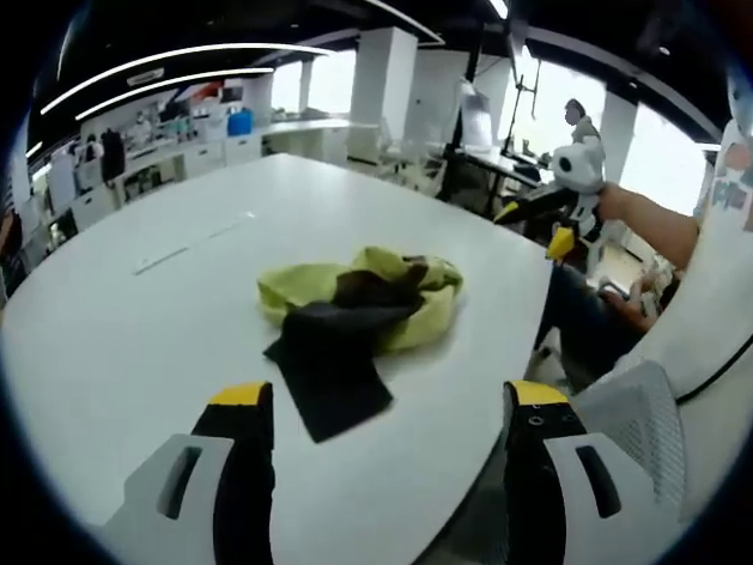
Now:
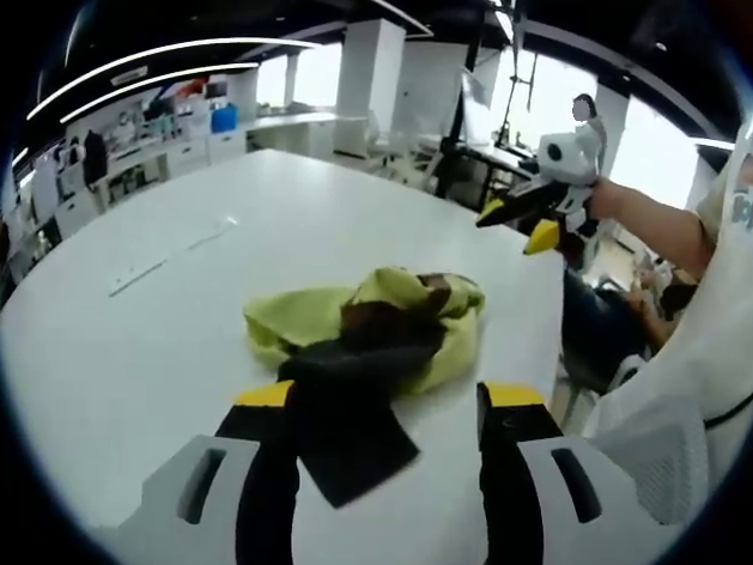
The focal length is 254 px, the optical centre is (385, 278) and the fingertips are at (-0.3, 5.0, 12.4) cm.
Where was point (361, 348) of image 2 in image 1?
[349, 306]
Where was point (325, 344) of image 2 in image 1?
[320, 303]
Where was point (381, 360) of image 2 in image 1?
[364, 315]
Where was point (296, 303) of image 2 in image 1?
[302, 273]
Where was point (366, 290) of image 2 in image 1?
[358, 263]
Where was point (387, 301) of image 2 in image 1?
[373, 271]
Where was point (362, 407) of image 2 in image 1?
[348, 358]
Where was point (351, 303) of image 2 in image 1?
[345, 273]
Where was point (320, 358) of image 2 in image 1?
[314, 311]
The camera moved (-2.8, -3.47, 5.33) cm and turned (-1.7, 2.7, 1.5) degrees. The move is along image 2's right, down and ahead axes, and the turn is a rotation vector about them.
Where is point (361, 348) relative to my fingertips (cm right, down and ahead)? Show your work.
Same point in image 1: (349, 306)
Lens distortion: small
Corrected for the turn = (349, 306) rotated by (1.7, -2.7, -1.5) degrees = (337, 300)
Parallax in y = 300 - 348 = -48 px
Pixels from centre = 300 - 278 = 22 px
Depth = (focal length · move down - pixels from centre · move ahead) / parallax = (254 · (-3.47) - 22 · 5.33) / (-48) = (-881.38 - 117.26) / (-48) = -998.64 / (-48) = 20.8 cm
Right of the camera ≈ -2.0 cm
Down from the camera ≈ 6.0 cm
Offset = (right, down, depth) - fingertips = (-2.0, 6.0, 20.8) - (-0.3, 5.0, 12.4) = (-1.7, 1.0, 8.4) cm
Would closing now pinch that exact spot? no
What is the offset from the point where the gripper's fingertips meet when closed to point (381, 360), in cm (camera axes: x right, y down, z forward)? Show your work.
Same point in image 1: (364, 315)
Lens distortion: small
Corrected for the turn = (364, 315) rotated by (1.7, -2.7, -1.5) degrees = (353, 308)
Parallax in y = 308 - 360 = -52 px
Pixels from centre = 308 - 278 = 30 px
Depth = (focal length · move down - pixels from centre · move ahead) / parallax = (254 · (-3.47) - 30 · 5.33) / (-52) = (-881.38 - 159.9) / (-52) = -1041.28 / (-52) = 20.0 cm
Right of the camera ≈ -0.4 cm
Down from the camera ≈ 6.8 cm
Offset = (right, down, depth) - fingertips = (-0.4, 6.8, 20.0) - (-0.3, 5.0, 12.4) = (-0.1, 1.8, 7.6) cm
Would closing now pinch that exact spot? no
